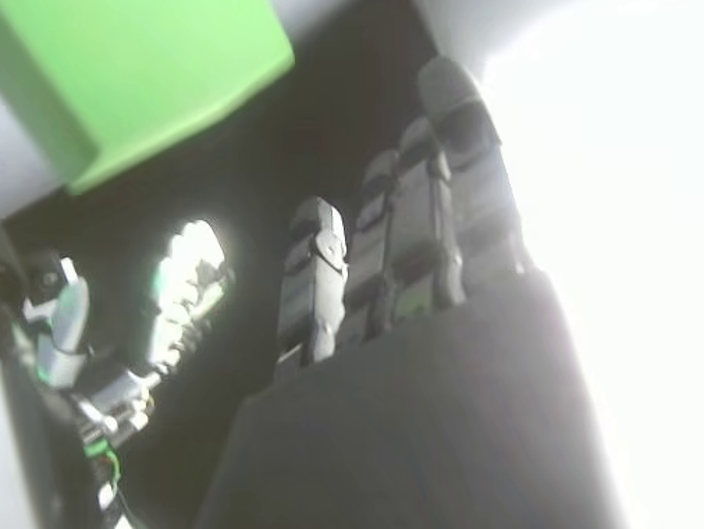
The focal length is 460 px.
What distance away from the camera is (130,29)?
0.096m

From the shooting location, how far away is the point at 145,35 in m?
0.098

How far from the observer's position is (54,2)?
0.290 ft

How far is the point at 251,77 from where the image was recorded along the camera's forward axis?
11.3 cm

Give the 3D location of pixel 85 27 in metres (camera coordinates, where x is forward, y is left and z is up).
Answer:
(0.091, 0.053, 0.047)

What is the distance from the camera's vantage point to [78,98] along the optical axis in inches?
3.55

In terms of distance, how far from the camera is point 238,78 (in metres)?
0.111

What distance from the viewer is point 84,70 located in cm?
9.1

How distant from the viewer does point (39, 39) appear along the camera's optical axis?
8.7 cm

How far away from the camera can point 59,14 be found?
0.089m
